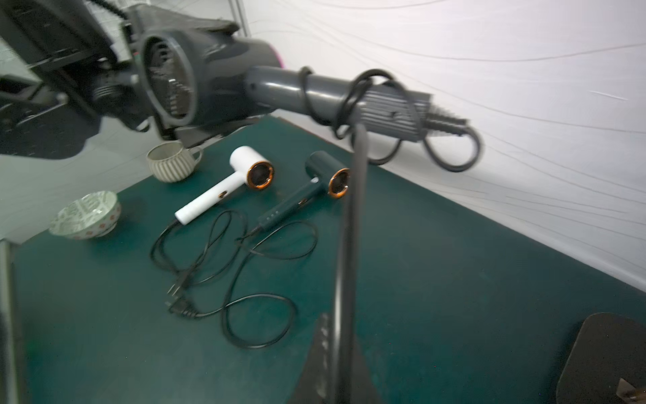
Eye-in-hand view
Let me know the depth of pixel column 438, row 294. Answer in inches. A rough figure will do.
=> 16 inches
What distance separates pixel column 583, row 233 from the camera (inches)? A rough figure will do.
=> 16 inches
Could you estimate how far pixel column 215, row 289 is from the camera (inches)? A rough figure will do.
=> 17 inches
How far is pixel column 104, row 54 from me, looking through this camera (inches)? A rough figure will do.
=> 9 inches
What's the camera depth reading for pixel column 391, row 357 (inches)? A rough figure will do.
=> 13 inches
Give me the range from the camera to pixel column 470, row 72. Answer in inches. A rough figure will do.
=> 16 inches
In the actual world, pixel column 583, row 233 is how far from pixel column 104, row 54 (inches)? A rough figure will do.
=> 29 inches
